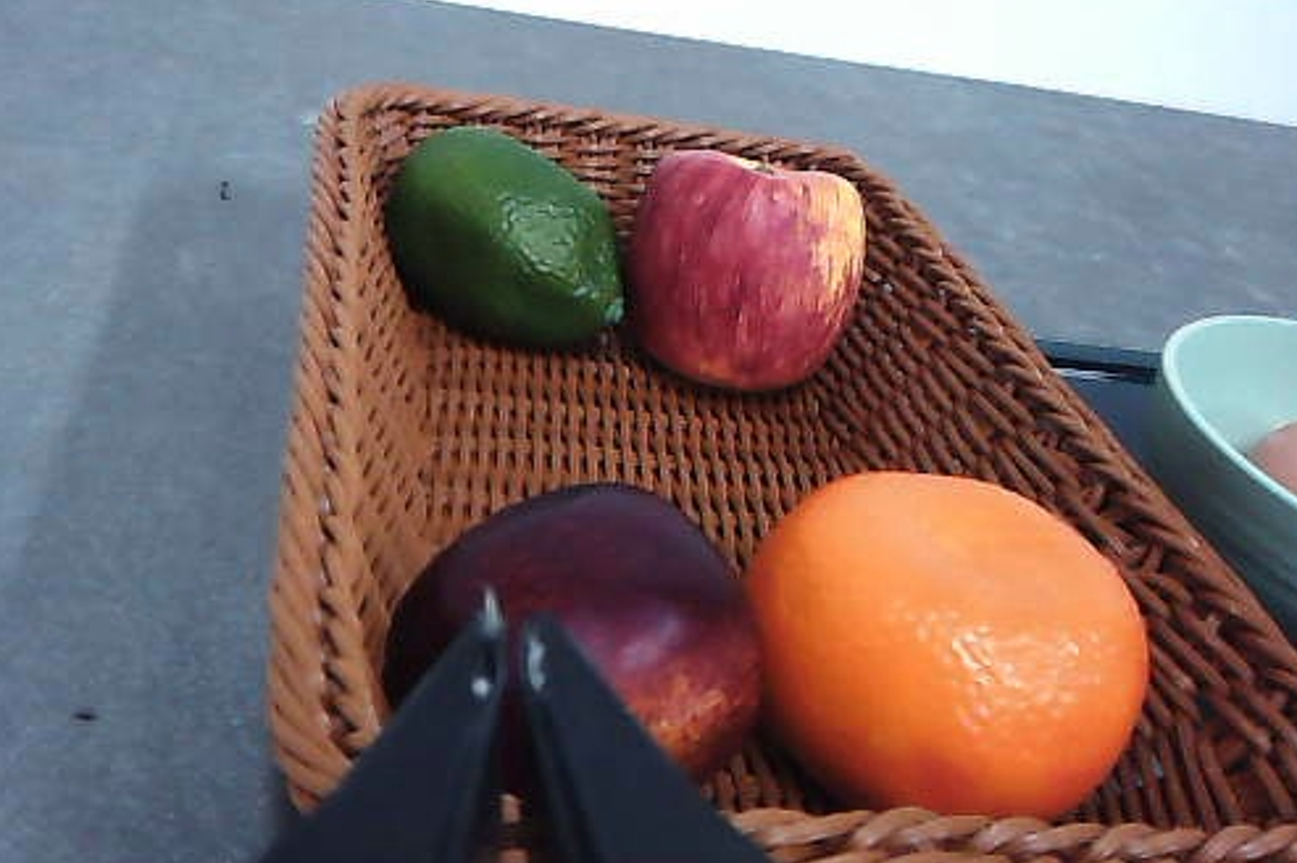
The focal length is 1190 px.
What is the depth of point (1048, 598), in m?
0.223
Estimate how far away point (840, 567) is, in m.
0.231
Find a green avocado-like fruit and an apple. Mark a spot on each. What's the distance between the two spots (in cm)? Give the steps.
Green avocado-like fruit: at (501, 232), depth ≈ 34.8 cm
Apple: at (748, 267), depth ≈ 33.8 cm
Offset in the image plane ≈ 7.1 cm
Depth offset = 34.8 - 33.8 = 1.0 cm
Straight-line distance = √(offset in the image plane² + depth offset²) = √(7.1² + 1.0²) = 7.2 cm
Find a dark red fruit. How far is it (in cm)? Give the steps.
Pixel: (601, 603)
Opposite edges: (416, 577), (755, 651)
Size in pixels = √((755 - 416)² + (651 - 577)²) = 347 px
True size ≈ 6.3 cm
Depth = focal length · true size / size in pixels = 1190 · 6.3 / 347 = 21.6 cm
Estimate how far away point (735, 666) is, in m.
0.211
